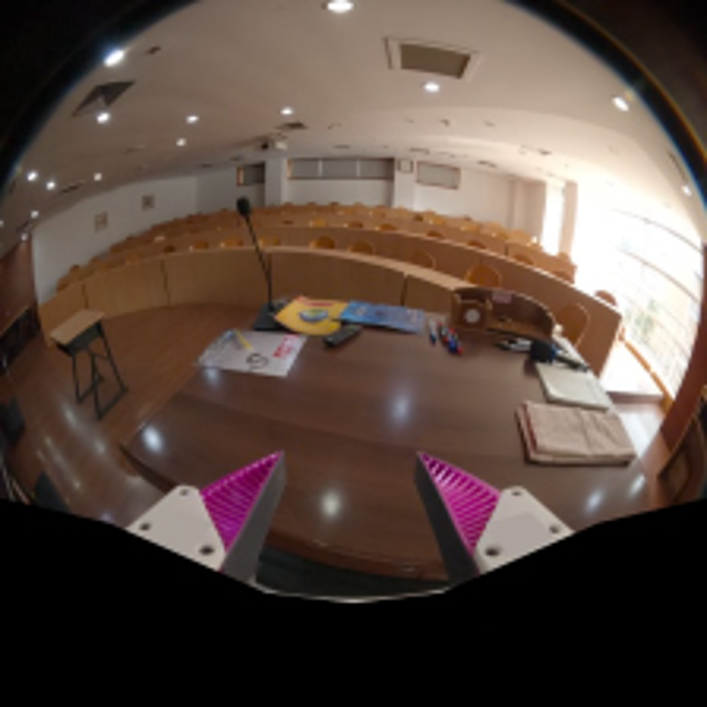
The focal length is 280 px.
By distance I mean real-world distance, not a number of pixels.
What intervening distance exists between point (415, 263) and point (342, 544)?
296.9 cm

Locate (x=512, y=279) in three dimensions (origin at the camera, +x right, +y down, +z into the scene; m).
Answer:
(1.766, -0.813, 2.629)

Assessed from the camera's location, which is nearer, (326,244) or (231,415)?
(231,415)

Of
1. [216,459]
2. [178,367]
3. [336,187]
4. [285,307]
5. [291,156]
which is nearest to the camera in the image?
[216,459]

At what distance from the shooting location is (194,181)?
6.153m

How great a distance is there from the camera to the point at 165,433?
1.465ft

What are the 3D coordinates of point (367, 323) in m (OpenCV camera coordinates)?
(0.045, -0.095, 0.904)

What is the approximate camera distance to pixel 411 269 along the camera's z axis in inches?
92.33

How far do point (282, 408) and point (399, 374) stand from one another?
29.5 cm

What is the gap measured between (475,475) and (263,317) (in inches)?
30.02

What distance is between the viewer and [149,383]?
6.282 ft

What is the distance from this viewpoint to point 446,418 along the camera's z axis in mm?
542

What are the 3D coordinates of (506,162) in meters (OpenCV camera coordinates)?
(2.975, -3.701, 3.742)

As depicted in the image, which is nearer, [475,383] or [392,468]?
[392,468]

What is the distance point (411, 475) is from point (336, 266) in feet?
8.116

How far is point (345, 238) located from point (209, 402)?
3610mm

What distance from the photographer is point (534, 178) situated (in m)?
4.242

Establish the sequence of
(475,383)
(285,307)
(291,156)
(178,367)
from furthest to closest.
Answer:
(291,156) > (178,367) > (285,307) > (475,383)

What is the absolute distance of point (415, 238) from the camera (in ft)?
10.803

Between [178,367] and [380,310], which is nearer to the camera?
[380,310]

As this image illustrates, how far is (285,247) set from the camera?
3037mm

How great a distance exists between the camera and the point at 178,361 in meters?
2.238

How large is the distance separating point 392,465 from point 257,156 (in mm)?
7125
